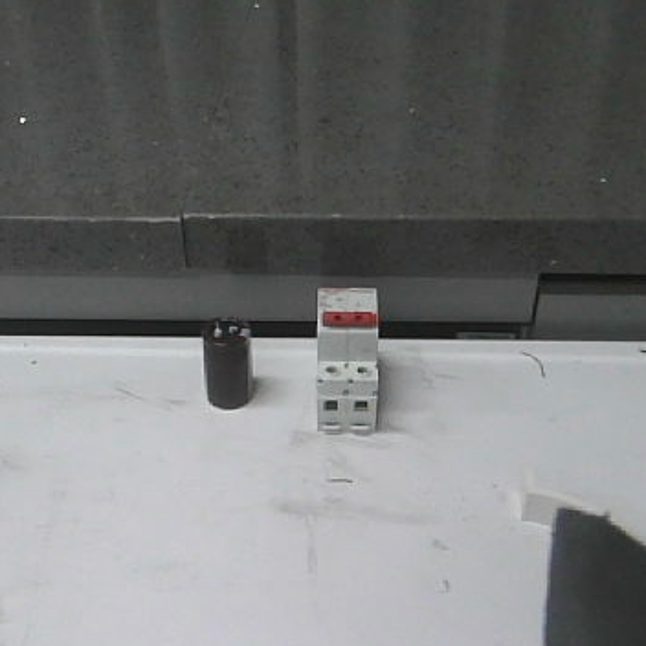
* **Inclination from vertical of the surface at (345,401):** 0°
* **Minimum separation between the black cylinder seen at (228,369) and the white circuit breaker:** 4 cm
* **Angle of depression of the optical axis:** 36°
